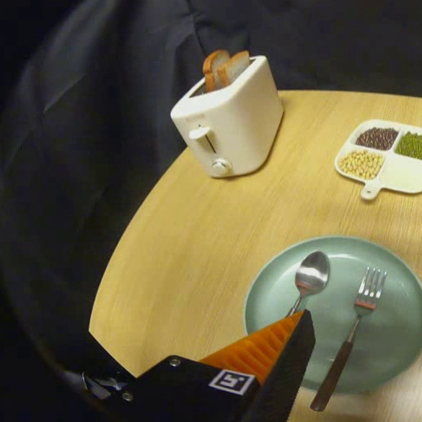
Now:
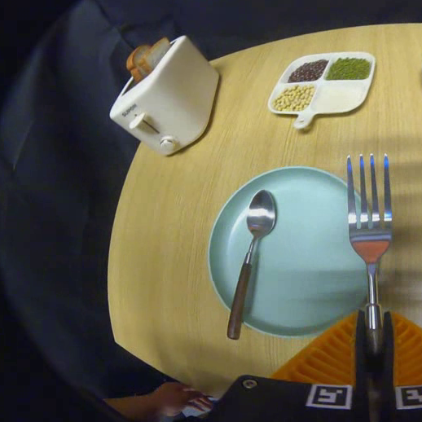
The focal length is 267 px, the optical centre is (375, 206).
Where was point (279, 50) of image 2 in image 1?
[346, 102]
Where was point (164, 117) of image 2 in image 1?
[226, 139]
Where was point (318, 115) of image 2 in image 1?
[383, 189]
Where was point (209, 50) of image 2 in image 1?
[278, 78]
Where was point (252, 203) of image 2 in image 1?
[305, 260]
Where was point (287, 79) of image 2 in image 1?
[356, 140]
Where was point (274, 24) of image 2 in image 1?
[346, 74]
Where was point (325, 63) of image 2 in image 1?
[395, 133]
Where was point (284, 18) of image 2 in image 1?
[359, 71]
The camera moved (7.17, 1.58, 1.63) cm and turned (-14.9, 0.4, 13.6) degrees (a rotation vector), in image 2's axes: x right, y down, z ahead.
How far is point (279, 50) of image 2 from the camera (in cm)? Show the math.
Match in image 1: (346, 102)
Lens distortion: too large to triangulate
Depth: about 46.2 cm
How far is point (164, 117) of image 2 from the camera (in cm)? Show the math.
Match in image 1: (226, 139)
Lens distortion: too large to triangulate
Depth: about 29.2 cm
